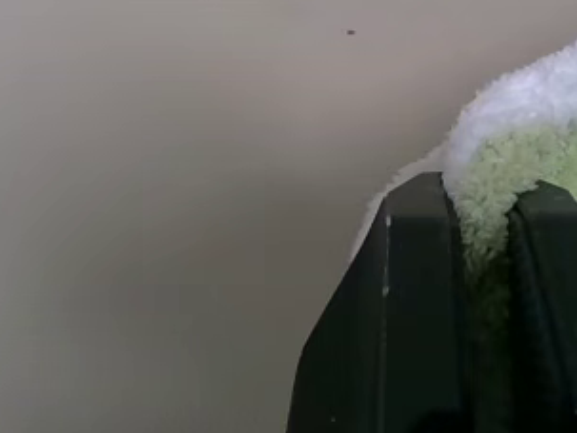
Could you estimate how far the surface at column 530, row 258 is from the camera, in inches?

Its depth is about 2.8 inches.

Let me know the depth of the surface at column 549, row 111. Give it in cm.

About 8.9 centimetres.

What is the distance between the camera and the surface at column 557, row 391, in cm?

That's 6.1 centimetres.

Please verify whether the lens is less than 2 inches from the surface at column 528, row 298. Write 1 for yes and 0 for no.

0

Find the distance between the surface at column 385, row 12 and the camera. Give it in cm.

It's 17.8 centimetres away.

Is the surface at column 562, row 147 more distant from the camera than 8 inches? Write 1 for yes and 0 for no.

0

